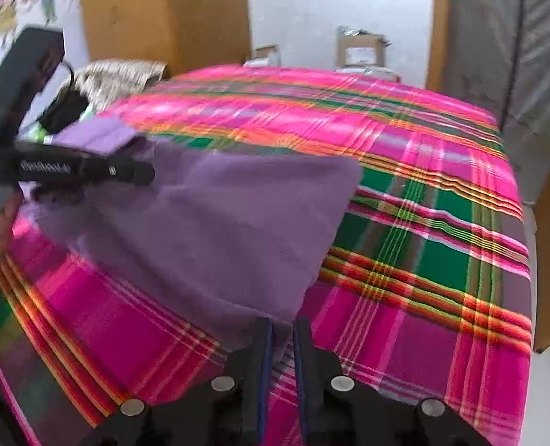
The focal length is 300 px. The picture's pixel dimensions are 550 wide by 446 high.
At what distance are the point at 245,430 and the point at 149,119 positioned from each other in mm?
485

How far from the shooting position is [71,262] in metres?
0.19

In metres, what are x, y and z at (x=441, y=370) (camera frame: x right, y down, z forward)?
(0.084, 0.072, 0.117)

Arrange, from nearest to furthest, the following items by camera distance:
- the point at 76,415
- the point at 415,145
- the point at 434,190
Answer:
1. the point at 76,415
2. the point at 434,190
3. the point at 415,145

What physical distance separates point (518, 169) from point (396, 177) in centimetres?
166.0

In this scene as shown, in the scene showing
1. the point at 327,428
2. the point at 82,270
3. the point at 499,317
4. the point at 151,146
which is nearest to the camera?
the point at 327,428

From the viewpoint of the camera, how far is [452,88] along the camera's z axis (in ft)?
4.07

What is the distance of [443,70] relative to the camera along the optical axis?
1.04 meters

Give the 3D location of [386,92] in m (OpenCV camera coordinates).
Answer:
(0.206, -0.250, 0.487)

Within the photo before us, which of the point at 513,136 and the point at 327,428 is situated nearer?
the point at 327,428

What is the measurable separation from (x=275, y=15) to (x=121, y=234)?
5.150ft

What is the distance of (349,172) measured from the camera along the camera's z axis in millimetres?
184

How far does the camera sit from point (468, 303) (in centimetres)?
14.4

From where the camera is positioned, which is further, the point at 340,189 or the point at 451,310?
the point at 340,189

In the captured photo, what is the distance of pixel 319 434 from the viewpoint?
59mm

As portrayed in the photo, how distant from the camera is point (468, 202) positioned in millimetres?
221

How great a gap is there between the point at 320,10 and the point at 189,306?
1.51 meters

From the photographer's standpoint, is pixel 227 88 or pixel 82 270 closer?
pixel 82 270

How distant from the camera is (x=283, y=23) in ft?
4.25

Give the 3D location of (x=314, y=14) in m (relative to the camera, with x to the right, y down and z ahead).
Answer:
(0.184, -1.046, 1.184)

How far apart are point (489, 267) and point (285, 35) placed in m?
1.56

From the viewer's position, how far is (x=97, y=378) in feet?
0.40

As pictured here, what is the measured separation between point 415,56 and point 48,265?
1444mm
